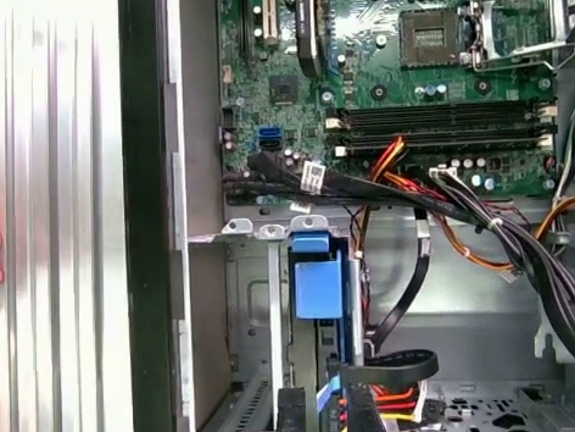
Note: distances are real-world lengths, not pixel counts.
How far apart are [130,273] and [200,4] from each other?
0.689 feet

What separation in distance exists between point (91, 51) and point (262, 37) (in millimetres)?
151

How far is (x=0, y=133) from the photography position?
0.416 m

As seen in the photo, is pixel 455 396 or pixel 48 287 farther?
pixel 48 287

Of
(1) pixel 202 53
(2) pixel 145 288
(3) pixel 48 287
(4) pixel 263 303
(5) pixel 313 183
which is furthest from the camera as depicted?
(3) pixel 48 287

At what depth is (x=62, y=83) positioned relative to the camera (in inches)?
16.10

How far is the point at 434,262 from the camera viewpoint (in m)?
0.369

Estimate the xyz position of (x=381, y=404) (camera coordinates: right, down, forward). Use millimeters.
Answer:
(45, 90, 230)

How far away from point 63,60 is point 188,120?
186 mm

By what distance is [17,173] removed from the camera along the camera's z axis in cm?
41.4

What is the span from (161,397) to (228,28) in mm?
274

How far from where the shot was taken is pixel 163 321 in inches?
8.47

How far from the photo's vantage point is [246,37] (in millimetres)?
363

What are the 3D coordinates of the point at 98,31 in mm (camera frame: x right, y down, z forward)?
(-158, -154, 405)

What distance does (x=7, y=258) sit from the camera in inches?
16.33

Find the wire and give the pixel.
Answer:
[397,398]

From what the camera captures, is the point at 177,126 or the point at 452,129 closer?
the point at 177,126

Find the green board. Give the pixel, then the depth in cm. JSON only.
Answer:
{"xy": [420, 55], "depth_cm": 35.2}

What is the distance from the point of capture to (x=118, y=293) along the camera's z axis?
0.400 m
